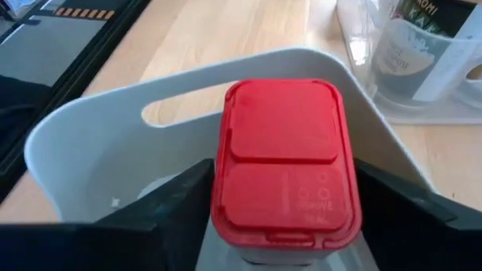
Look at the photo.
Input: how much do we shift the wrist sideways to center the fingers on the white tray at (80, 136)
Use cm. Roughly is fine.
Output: left: 9cm
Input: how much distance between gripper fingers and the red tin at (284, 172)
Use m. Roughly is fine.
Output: approx. 0.03m
